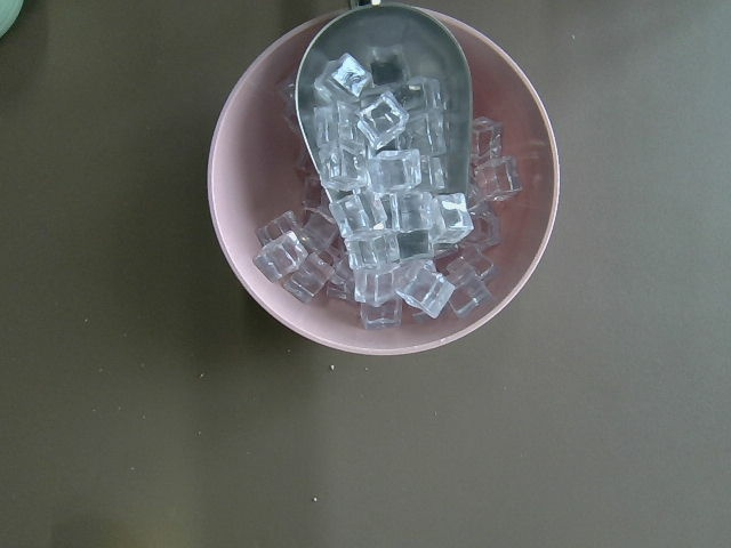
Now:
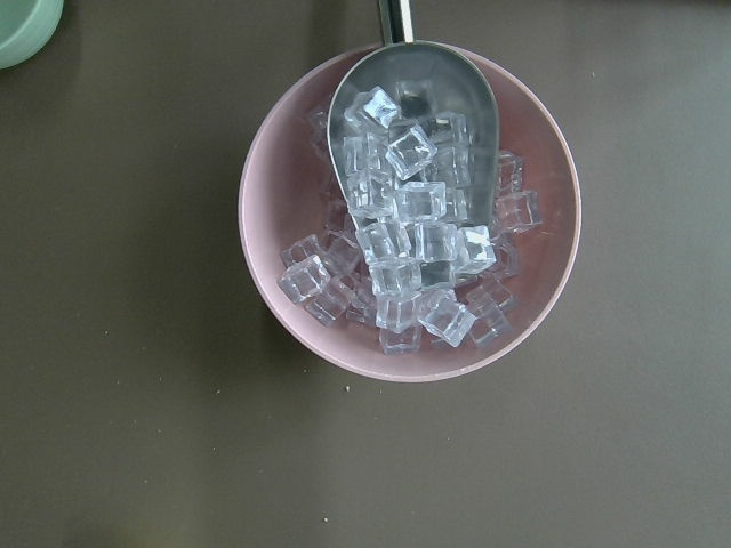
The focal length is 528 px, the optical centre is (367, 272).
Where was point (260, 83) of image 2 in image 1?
[232, 59]
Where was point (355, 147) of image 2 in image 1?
[326, 118]
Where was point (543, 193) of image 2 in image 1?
[522, 159]
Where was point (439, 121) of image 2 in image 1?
[411, 87]
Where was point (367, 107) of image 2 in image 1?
[336, 75]
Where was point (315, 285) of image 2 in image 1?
[292, 262]
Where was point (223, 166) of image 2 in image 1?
[197, 145]
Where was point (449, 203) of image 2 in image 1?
[424, 172]
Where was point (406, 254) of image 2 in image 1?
[381, 225]
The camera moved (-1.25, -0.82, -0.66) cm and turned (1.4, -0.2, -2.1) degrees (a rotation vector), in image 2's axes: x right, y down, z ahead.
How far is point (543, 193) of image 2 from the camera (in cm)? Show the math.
Same point in image 1: (522, 159)
Lens distortion: small
With the camera's turn undone = (522, 159) rotated by (-1.4, 0.2, 2.1) degrees = (527, 178)
Parallax in x = 527 - 543 = -16 px
Pixels from centre = 527 - 367 = 160 px
Depth = (focal length * move right - pixels from centre * move ahead) / parallax = (528 * (-1.25) - 160 * (-0.66)) / (-16) = (-660 - (-105.6)) / (-16) = -554.4 / (-16) = 34.6 cm
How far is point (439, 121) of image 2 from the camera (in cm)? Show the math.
Same point in image 1: (411, 87)
Lens distortion: small
With the camera's turn undone = (411, 87) rotated by (-1.4, 0.2, 2.1) degrees = (419, 103)
Parallax in x = 419 - 439 = -20 px
Pixels from centre = 419 - 367 = 52 px
Depth = (focal length * move right - pixels from centre * move ahead) / parallax = (528 * (-1.25) - 52 * (-0.66)) / (-20) = (-660 - (-34.32)) / (-20) = -625.68 / (-20) = 31.3 cm
